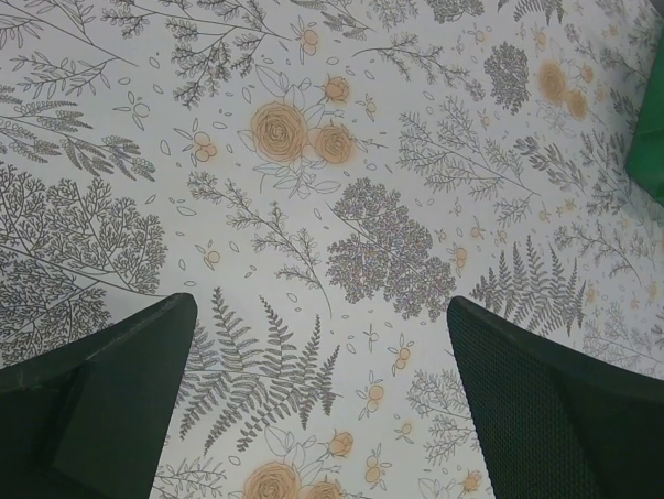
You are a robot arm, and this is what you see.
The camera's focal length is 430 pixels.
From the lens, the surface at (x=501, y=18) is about 383 millimeters away.
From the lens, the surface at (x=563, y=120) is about 422 millimeters away.
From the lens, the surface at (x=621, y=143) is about 467 millimeters away.
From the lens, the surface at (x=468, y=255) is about 362 millimeters away.
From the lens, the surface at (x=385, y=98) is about 324 millimeters away.
